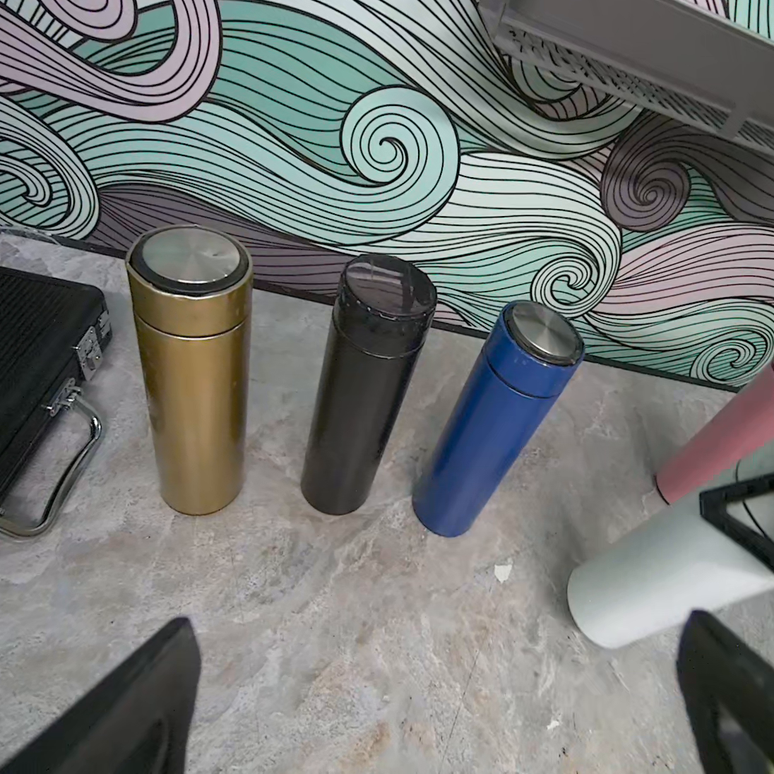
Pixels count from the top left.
L/R offset from the jaws to the thermos cap near (186, 263) = left by 5.4 inches
forward reach from the fingertips to the dark lid near (388, 295) = 8.5 inches
remaining end effector advance to the thermos cap near (186, 263) = 7.6 inches
the thermos cap near (186, 263) vertical offset from gripper line, end-effector frame = up by 0.6 inches
the dark lid near (388, 295) lateral side vs the fingertips = left
